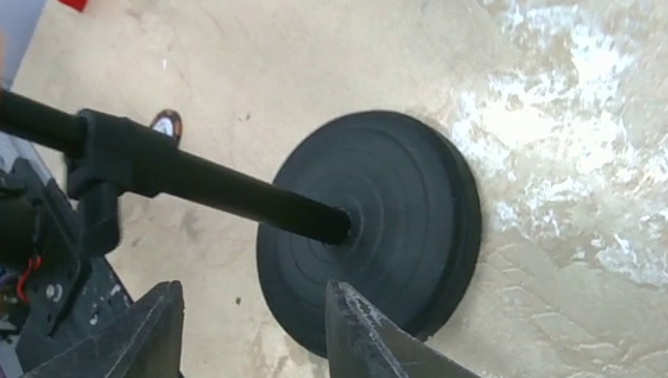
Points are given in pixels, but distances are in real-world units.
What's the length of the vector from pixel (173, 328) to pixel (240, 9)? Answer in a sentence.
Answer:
Measured point to point, pixel (173, 328) and pixel (240, 9) are 0.298 metres apart.
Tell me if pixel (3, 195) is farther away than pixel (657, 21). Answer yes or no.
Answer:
Yes.
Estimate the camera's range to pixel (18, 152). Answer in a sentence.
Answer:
From where the picture was taken, pixel (18, 152) is about 0.578 metres away.
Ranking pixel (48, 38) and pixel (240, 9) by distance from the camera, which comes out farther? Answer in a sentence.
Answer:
Comparing pixel (240, 9) and pixel (48, 38), the more distant object is pixel (48, 38).
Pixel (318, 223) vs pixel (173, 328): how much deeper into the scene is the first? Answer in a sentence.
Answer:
Relative to the camera, pixel (318, 223) is deeper than pixel (173, 328) by 0.127 metres.
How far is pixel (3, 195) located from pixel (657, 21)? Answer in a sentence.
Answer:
The 3D distance between pixel (3, 195) and pixel (657, 21) comes to 0.452 metres.
